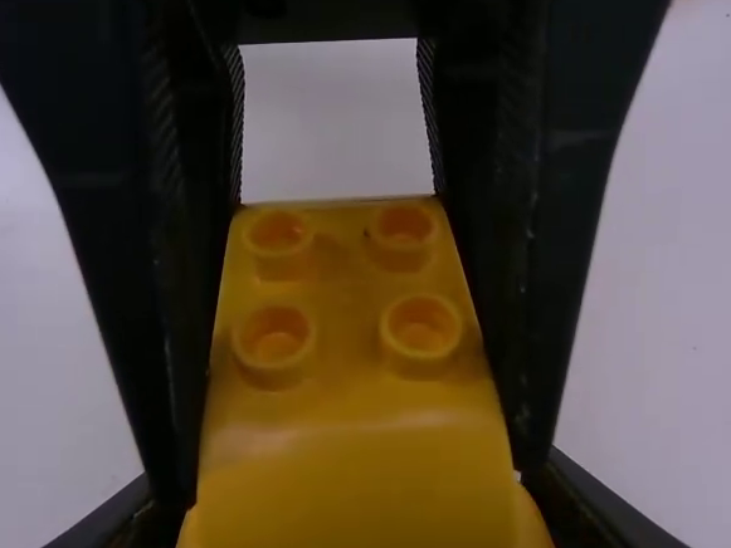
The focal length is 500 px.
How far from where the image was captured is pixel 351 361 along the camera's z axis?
0.061m

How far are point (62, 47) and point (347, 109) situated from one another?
0.608 feet

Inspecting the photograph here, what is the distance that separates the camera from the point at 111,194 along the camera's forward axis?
0.146 ft

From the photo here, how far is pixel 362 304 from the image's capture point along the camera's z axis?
0.216ft

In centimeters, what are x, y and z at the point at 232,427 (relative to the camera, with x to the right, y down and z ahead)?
(-1.5, 1.8, 5.6)

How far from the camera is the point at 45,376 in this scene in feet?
0.400

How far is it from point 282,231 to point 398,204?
0.059ft

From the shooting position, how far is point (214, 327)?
0.064m

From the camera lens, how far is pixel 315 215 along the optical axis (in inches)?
2.98

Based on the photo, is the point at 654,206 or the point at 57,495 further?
the point at 654,206

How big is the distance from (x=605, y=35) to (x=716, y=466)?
11.3cm

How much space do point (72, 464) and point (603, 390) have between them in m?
0.129

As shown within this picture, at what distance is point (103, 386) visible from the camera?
121mm

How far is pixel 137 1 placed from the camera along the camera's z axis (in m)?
0.041

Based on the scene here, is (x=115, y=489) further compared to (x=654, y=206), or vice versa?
(x=654, y=206)

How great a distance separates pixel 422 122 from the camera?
0.213 meters

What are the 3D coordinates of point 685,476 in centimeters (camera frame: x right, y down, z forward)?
(7.3, 4.7, 11.1)

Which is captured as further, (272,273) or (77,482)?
(77,482)

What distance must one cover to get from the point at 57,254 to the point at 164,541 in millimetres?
111

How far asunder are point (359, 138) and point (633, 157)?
0.368 ft

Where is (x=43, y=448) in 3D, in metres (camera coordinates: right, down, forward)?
(-0.073, 0.040, 0.109)

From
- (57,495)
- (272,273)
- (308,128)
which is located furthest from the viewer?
(308,128)

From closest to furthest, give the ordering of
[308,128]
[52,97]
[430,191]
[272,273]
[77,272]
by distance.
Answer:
[52,97] < [272,273] < [77,272] < [430,191] < [308,128]
